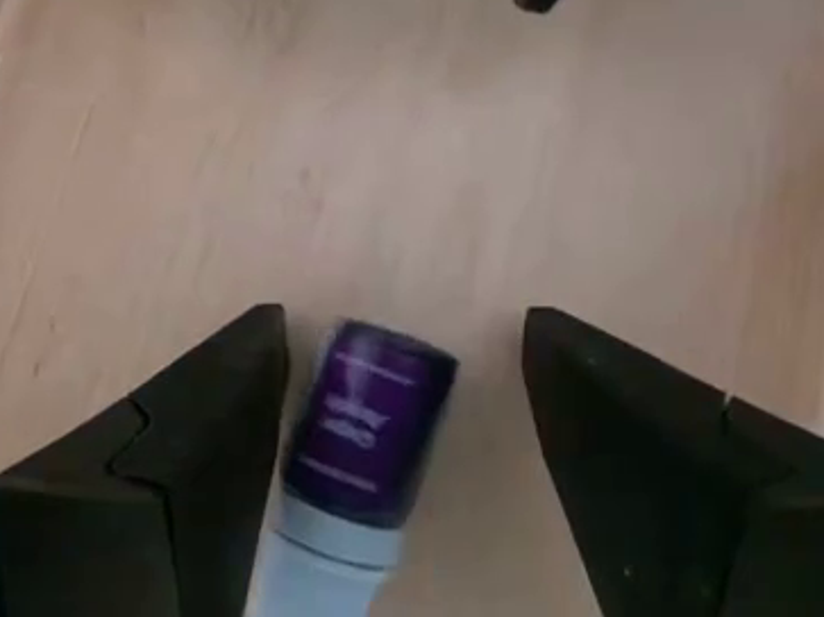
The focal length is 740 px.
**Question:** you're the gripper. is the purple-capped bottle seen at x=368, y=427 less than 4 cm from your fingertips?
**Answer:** Yes

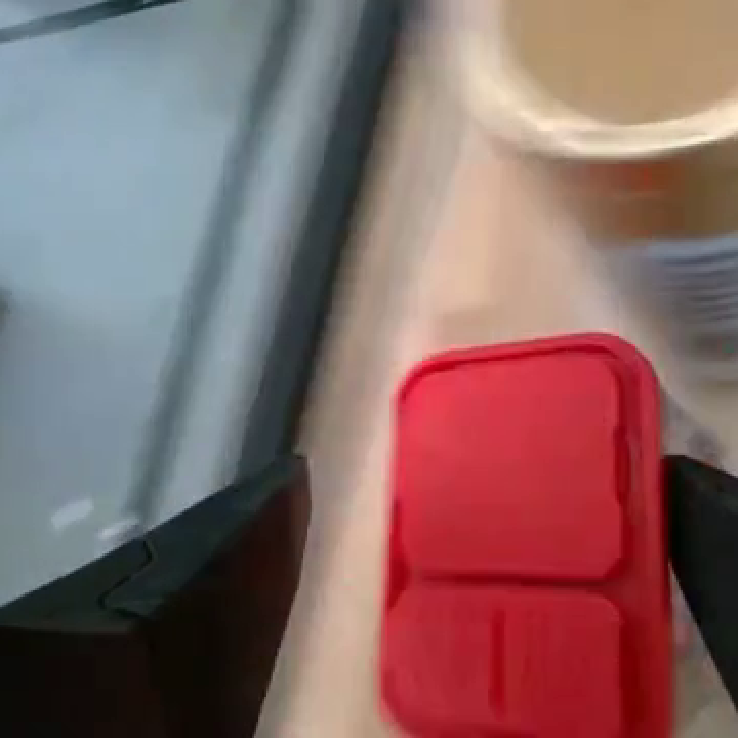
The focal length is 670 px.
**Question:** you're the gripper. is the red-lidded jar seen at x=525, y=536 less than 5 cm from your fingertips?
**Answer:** Yes

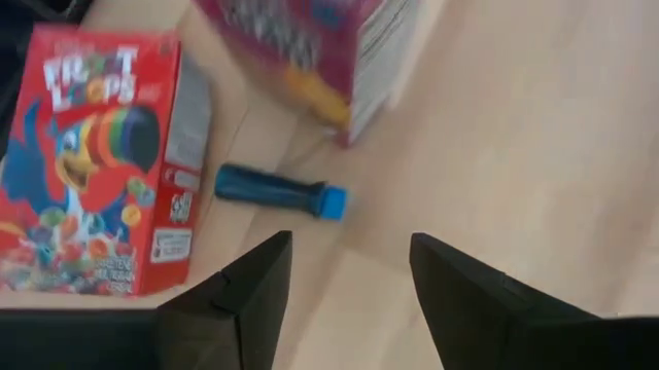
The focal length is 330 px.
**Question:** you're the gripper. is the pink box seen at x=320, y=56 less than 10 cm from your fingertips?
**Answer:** Yes

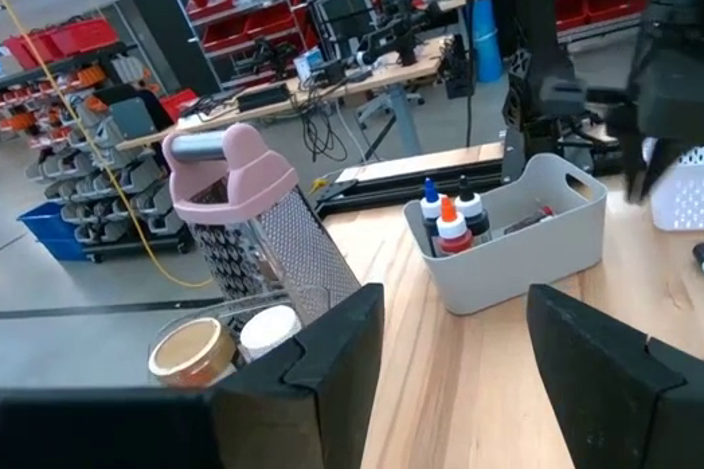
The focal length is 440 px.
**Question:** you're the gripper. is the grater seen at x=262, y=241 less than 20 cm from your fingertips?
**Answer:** No

